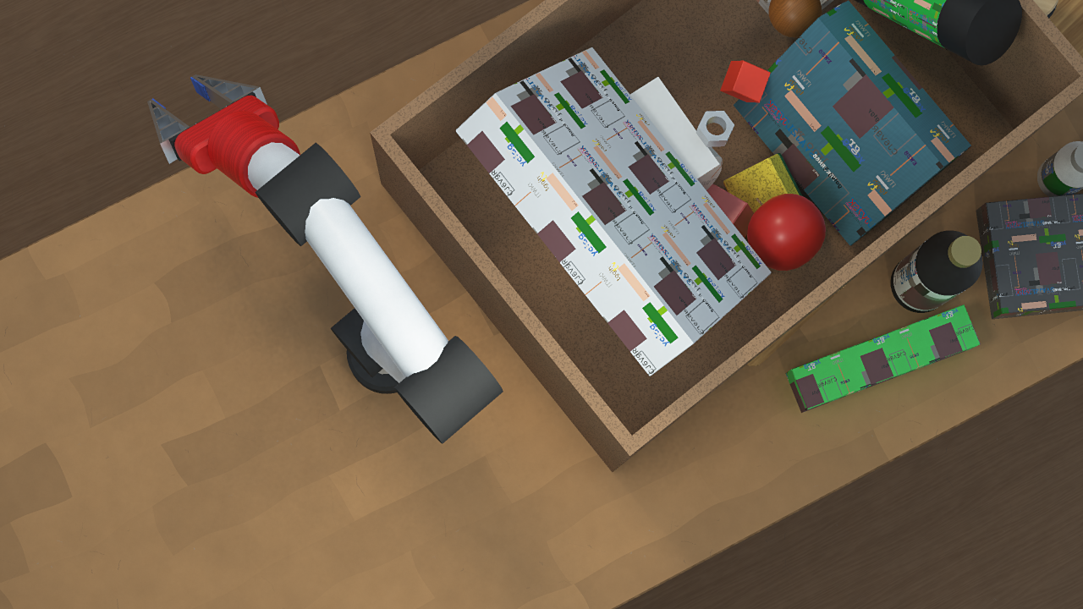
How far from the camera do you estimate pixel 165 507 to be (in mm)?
1916

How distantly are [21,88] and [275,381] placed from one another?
89.7 centimetres

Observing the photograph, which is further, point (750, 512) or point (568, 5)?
point (750, 512)

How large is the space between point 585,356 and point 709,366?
133mm

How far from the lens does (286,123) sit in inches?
78.29

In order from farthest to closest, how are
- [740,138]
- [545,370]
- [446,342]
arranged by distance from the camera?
1. [740,138]
2. [545,370]
3. [446,342]

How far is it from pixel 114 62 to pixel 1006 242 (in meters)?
1.325

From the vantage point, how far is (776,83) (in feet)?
6.304

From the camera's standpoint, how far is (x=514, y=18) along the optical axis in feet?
6.619

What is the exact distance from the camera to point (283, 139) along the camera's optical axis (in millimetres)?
1650

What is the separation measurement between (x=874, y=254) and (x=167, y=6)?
50.63 inches

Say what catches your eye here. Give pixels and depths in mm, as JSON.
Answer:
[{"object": "bottle", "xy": [937, 271], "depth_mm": 1836}, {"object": "nut", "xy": [717, 118], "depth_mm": 1839}]

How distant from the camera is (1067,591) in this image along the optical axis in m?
2.546

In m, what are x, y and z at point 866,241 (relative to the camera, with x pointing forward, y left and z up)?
(1.985, -0.355, 0.069)

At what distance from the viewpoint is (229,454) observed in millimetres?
1928

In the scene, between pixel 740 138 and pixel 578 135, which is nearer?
pixel 578 135

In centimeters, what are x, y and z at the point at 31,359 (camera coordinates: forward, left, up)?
(193.6, 54.2, -5.9)

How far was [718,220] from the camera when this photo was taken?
5.941 ft
